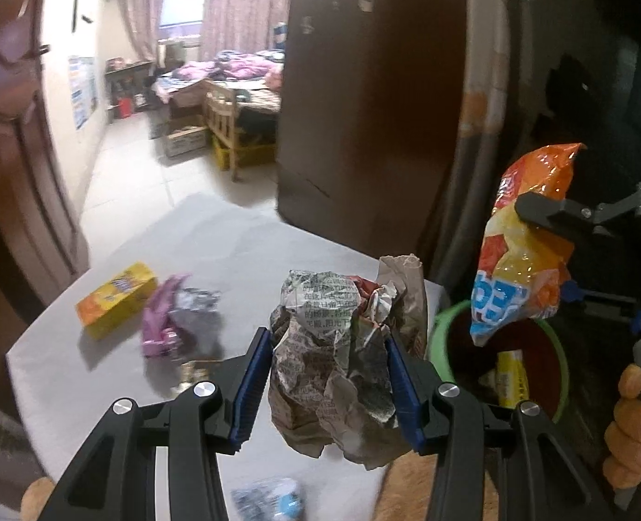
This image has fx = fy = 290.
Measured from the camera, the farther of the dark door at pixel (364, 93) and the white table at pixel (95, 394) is the dark door.
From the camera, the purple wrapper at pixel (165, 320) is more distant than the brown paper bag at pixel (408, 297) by 7.2 inches.
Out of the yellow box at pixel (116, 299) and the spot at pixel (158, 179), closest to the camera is the yellow box at pixel (116, 299).
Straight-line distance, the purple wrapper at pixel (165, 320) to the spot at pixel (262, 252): 7.5 inches.
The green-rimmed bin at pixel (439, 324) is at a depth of 13.6 inches.
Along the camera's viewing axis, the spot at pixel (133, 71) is 103.4 inches out.
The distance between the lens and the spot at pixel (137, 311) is 13.0 inches.
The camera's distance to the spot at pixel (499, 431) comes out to 2.3 inches.
